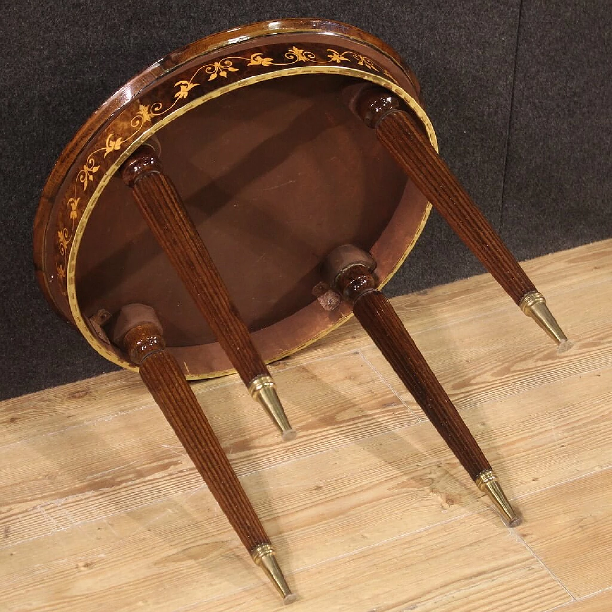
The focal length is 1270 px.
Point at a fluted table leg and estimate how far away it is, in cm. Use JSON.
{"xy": [195, 434], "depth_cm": 170.9}
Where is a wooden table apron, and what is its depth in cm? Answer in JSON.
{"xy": [169, 106], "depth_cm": 161.3}
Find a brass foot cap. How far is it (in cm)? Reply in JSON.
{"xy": [271, 405], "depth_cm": 156.4}
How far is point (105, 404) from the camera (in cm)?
206.8
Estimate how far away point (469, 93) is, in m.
2.210
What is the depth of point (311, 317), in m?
2.057
